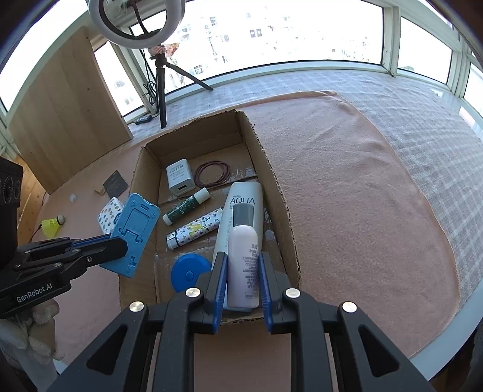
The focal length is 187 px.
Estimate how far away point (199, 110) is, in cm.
40.8
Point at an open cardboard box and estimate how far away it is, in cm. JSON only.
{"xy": [284, 217], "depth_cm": 16.0}
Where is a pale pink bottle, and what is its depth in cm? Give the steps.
Pixel: (243, 262)
Edges: (227, 255), (258, 255)
Apparent size = 258 - 227 = 31 px
Actual size ≈ 1.9 cm
Distance from the camera = focal length × actual size / apparent size = 187 × 1.9 / 31 = 11.5 cm
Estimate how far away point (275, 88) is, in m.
0.400
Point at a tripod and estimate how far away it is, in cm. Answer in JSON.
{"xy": [161, 83], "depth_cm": 34.5}
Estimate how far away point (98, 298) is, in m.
0.209
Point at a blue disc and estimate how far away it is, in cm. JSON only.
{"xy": [188, 272], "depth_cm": 18.4}
